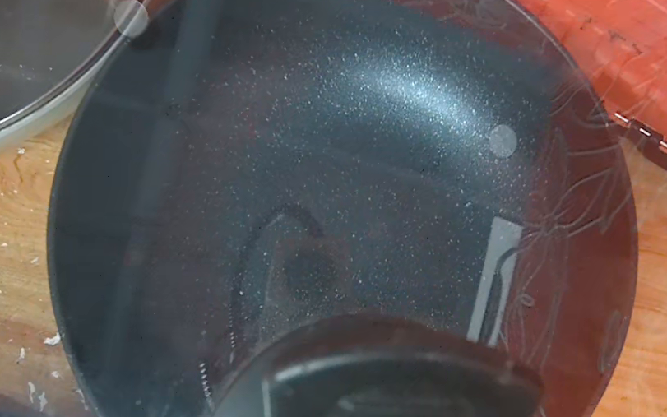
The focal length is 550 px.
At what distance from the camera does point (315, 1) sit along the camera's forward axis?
0.323 metres

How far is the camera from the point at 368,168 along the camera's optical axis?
0.304 metres

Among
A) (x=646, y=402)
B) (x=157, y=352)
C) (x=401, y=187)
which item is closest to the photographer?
(x=157, y=352)

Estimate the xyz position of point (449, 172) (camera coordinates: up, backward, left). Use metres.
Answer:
(0.018, -0.304, -0.066)

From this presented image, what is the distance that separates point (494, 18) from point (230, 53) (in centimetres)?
15.1

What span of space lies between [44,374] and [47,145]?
142 millimetres

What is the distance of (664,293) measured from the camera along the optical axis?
36.8cm

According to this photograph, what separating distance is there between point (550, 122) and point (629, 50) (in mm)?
103

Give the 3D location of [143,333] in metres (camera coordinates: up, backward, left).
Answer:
(-0.057, -0.271, 0.090)

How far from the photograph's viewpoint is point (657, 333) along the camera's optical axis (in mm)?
360

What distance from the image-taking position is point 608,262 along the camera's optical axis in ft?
0.957

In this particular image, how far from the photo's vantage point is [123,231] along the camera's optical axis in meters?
0.284

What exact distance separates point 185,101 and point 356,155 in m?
0.095

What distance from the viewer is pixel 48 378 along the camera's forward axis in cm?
35.1

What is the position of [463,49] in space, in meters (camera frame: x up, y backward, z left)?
(0.084, -0.316, -0.076)

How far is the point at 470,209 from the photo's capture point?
0.300 metres

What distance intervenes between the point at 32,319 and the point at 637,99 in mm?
417

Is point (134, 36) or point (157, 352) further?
point (134, 36)

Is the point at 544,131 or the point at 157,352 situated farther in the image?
the point at 544,131

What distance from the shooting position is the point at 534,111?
1.023 feet

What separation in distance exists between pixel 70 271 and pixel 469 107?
222mm

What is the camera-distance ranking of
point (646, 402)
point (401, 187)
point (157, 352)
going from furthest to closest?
point (646, 402)
point (401, 187)
point (157, 352)
